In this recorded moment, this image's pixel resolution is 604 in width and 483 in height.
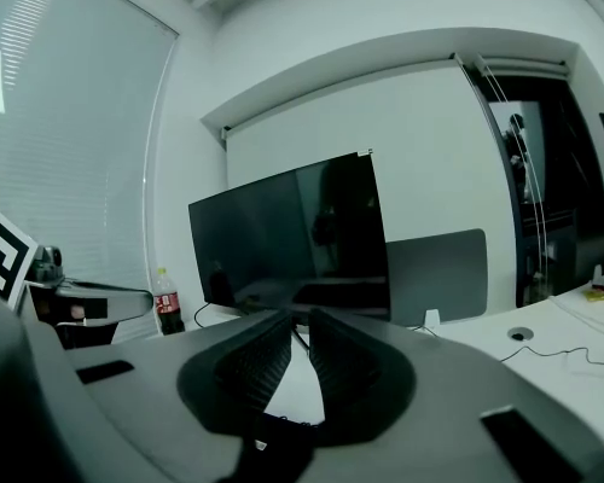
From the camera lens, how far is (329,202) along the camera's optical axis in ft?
1.237

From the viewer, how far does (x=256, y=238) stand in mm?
476

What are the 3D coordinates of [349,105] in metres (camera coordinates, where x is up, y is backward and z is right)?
(0.589, -0.659, 0.211)

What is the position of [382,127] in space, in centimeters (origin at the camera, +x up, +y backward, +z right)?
(45.2, -61.6, 32.6)

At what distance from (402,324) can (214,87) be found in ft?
4.662

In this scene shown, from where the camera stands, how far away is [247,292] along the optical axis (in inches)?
20.70

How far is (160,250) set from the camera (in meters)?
0.655

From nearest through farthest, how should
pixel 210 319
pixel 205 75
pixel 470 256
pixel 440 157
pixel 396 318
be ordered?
1. pixel 470 256
2. pixel 396 318
3. pixel 440 157
4. pixel 210 319
5. pixel 205 75

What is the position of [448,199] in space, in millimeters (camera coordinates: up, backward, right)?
(139, -546, 531)

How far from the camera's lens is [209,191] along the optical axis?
917 mm

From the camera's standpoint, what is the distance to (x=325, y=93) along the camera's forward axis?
2.288ft

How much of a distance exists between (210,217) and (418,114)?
870 mm

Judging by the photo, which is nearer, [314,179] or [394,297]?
[314,179]

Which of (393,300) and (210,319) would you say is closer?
(393,300)

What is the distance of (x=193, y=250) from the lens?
31.58 inches

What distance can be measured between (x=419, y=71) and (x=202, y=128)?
116.4cm

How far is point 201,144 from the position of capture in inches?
34.15

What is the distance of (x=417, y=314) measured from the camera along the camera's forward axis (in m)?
0.437

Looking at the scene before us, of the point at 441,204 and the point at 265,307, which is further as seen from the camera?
the point at 441,204

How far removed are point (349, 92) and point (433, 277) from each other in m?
0.806

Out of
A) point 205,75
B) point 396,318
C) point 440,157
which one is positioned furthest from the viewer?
point 205,75

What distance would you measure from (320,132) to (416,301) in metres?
0.742

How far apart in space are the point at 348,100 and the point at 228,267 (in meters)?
0.830
